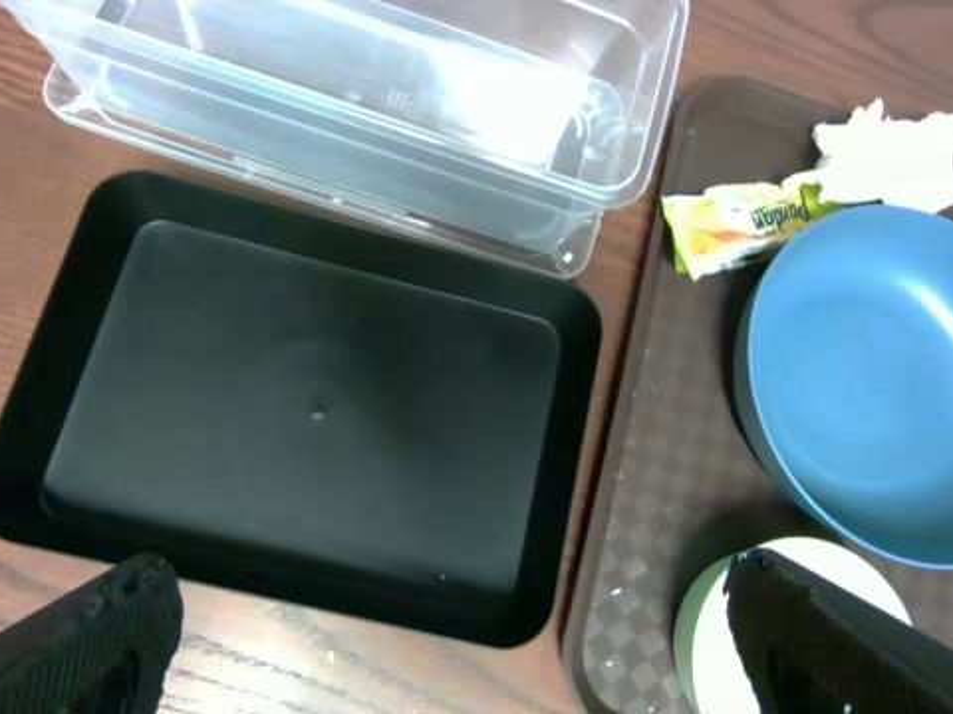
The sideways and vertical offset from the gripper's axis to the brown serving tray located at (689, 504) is 0.135m right and 0.162m down.
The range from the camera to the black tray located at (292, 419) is 0.343m.
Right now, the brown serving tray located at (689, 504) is 0.304m from the gripper tips.
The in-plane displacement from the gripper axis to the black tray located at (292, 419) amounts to 0.084m left and 0.108m down.
